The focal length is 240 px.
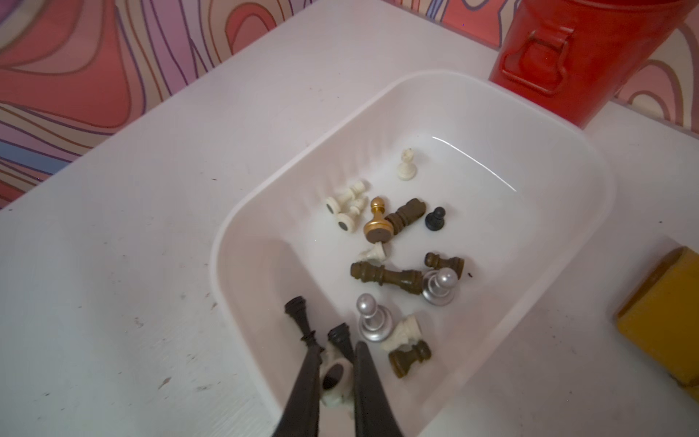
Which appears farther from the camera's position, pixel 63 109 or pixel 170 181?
pixel 63 109

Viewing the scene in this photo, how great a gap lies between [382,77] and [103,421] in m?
0.418

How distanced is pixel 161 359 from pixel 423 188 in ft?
0.886

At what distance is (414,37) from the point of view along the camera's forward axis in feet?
1.110

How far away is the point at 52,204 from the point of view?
307 mm

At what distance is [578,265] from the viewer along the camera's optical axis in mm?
187

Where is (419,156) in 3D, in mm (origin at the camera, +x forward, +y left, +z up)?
(250, -84, 59)

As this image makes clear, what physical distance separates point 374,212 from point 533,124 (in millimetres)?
134

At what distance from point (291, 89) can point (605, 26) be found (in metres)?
0.296

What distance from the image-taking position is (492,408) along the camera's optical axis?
6.29 inches

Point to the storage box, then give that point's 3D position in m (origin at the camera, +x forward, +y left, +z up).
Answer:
(502, 95), at (0.189, -0.128, 0.088)

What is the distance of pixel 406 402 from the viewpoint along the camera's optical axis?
0.168 metres

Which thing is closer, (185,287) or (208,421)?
(208,421)

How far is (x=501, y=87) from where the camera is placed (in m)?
0.191

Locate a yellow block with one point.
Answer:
[665,314]

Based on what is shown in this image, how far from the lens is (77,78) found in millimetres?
338

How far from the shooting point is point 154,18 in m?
0.351

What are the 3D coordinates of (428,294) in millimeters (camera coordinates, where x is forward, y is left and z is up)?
(186, -69, -55)

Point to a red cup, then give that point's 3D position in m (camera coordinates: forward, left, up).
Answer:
(579, 56), at (0.164, -0.163, 0.101)

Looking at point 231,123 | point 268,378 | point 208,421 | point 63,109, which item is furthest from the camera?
point 63,109
